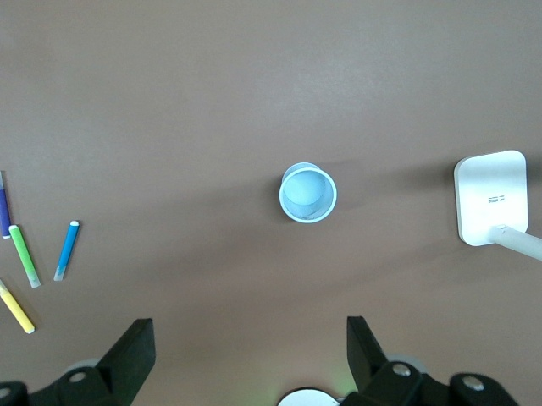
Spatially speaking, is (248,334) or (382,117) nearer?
(382,117)

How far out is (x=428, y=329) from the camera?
2.194ft

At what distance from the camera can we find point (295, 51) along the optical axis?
563mm

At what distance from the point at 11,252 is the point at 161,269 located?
306 mm

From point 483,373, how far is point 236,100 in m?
0.752

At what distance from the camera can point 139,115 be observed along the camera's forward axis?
0.593 metres

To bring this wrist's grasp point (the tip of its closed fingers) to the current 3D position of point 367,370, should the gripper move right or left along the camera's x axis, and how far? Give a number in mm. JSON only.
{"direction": "right", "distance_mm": 44}

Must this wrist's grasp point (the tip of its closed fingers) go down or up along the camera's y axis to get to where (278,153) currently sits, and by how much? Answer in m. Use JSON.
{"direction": "up", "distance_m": 0.153}

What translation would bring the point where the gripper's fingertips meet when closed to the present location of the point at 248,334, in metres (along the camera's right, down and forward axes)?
(-0.040, 0.212, 0.518)

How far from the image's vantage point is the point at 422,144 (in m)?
0.590

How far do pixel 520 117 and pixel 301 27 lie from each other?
416mm

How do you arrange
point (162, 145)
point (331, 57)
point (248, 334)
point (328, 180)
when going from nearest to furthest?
point (328, 180)
point (331, 57)
point (162, 145)
point (248, 334)

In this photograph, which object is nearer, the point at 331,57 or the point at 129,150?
the point at 331,57

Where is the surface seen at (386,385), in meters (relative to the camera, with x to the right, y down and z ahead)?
(0.034, 0.054, 0.098)

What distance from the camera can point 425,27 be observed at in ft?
1.801

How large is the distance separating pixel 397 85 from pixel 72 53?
0.575 meters

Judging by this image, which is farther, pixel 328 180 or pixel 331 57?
pixel 331 57

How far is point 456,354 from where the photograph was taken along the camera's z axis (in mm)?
679

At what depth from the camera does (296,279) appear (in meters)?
0.653

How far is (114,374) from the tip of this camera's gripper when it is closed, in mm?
67

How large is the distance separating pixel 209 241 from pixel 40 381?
0.515 meters

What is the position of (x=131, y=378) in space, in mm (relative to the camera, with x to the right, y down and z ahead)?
(-55, 67, 126)

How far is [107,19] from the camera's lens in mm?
560

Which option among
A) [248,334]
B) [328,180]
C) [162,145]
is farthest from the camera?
[248,334]

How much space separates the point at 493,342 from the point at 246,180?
23.87 inches

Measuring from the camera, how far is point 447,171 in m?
0.599

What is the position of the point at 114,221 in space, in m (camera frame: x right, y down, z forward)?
(-0.309, 0.033, 0.637)
